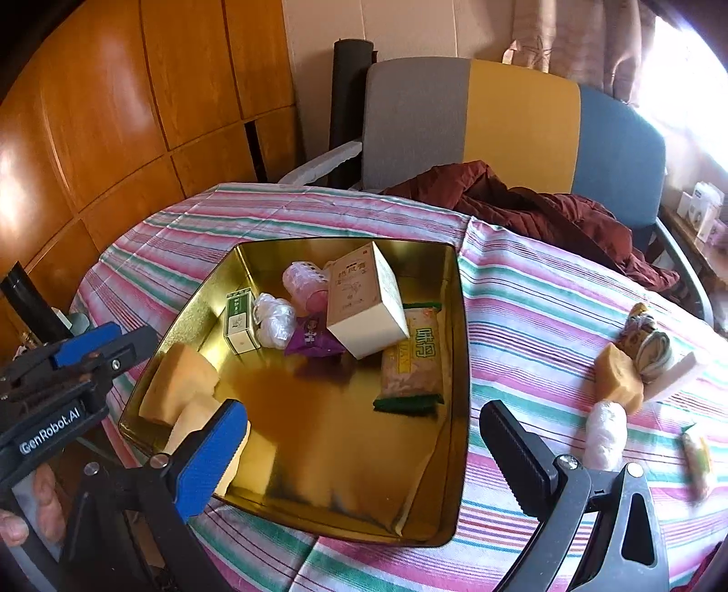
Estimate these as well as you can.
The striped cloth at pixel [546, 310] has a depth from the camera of 283 mm.
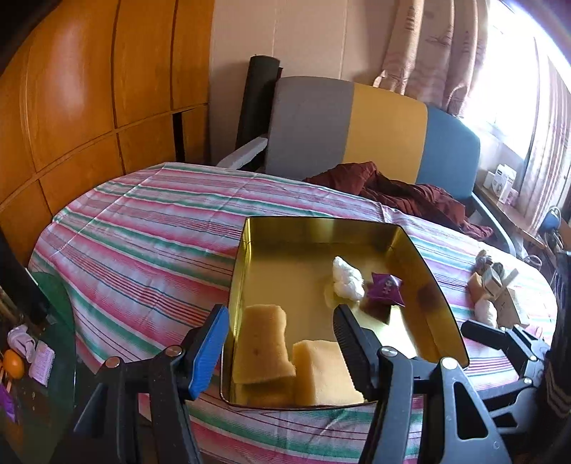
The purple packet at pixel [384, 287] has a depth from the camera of 277 mm.
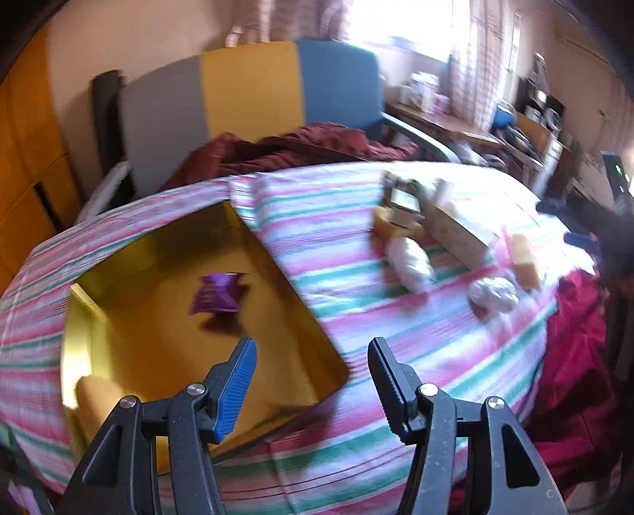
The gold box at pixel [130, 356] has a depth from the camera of 216 mm.
